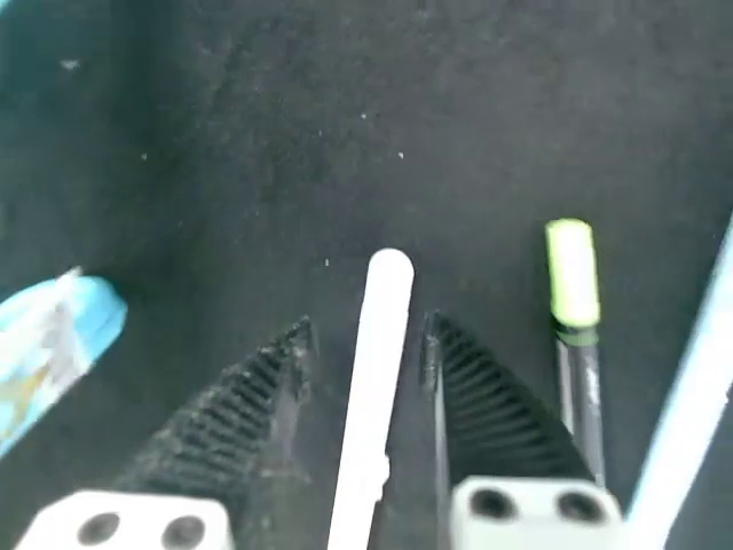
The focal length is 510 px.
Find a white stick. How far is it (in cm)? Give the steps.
Location: (383, 321)
Endpoints: (349, 397), (391, 403)
Span in the image = √((391 - 349)² + (403 - 397)²) = 42 px
Actual span ≈ 1.3 cm
Depth = focal length × actual span / span in the image = 510 × 1.3 / 42 = 15.8 cm
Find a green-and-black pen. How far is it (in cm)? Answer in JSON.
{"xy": [570, 257], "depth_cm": 13.8}
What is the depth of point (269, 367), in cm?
11.3
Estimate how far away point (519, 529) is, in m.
0.073
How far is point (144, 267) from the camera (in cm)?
14.4
